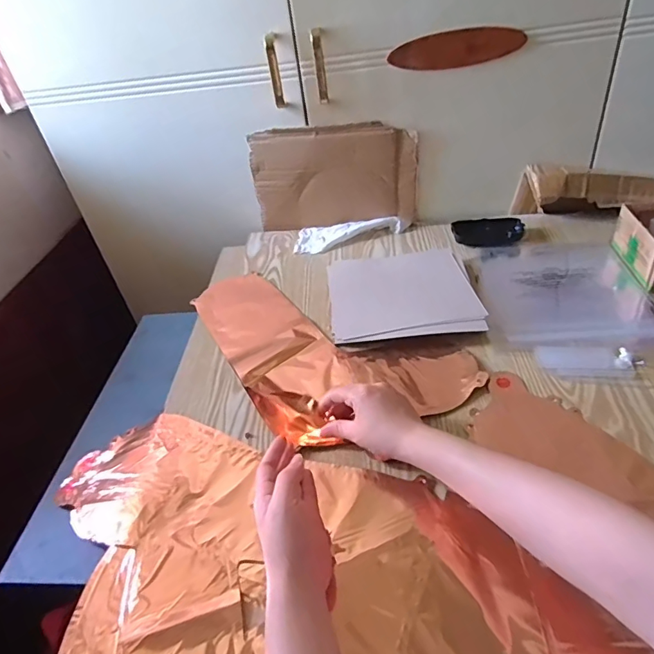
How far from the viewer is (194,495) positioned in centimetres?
49.5

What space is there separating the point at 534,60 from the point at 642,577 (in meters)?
0.702

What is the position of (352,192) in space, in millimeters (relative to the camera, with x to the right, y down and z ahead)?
(45, -237, 824)

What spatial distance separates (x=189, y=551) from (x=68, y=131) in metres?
0.751

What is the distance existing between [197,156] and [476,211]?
1.720 ft

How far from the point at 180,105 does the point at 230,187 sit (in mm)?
160

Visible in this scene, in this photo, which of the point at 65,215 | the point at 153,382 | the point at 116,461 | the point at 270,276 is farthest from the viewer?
the point at 65,215

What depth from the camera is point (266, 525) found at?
0.388 metres

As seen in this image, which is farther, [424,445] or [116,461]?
[116,461]

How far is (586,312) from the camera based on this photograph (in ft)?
2.139

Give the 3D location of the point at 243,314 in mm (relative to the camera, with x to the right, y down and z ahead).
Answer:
(-125, -20, 714)

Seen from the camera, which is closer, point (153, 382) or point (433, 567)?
point (433, 567)

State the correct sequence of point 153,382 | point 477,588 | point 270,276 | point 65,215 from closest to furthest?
point 477,588
point 153,382
point 270,276
point 65,215

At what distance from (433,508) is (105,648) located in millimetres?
301

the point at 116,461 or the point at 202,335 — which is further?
the point at 202,335

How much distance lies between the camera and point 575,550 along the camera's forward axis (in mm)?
331

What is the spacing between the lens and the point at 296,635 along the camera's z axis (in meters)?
0.343

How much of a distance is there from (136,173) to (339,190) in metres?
0.390

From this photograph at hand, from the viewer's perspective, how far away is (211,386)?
0.613m

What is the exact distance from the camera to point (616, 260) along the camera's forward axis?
0.719 m

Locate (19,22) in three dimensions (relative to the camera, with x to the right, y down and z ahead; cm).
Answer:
(-48.7, -48.3, 73.3)

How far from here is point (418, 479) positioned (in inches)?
18.95

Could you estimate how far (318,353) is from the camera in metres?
0.629
